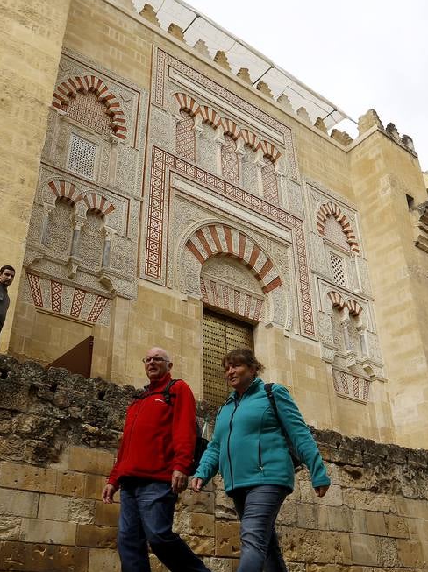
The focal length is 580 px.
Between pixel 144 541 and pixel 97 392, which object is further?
pixel 97 392

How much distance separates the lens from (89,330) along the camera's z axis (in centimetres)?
734

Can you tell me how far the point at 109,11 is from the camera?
34.1 ft

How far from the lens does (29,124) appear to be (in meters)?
6.74

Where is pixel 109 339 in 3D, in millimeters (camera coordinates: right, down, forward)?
(-1339, 687, 7404)

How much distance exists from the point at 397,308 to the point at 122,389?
25.6 ft

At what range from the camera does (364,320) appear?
434 inches

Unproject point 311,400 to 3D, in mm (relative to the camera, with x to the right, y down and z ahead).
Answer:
(1541, 1811, 9022)

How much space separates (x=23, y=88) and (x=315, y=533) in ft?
19.1

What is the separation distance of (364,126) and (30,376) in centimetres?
1165

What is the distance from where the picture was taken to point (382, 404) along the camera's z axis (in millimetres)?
10173

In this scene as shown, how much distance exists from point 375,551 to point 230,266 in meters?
5.20

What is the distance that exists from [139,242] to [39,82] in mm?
2424

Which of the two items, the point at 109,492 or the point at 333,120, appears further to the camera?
the point at 333,120

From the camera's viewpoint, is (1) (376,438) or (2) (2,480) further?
(1) (376,438)

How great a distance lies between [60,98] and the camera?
8863mm

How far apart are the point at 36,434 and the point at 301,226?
8.02m

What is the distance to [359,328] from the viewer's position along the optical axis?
431 inches

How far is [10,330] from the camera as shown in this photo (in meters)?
5.56

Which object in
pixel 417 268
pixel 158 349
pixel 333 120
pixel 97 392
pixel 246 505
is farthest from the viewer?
pixel 333 120

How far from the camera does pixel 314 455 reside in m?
2.57

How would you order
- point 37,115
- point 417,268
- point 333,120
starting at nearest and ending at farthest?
point 37,115
point 417,268
point 333,120

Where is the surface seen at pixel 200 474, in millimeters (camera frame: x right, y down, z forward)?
(-64, 888, 2684)
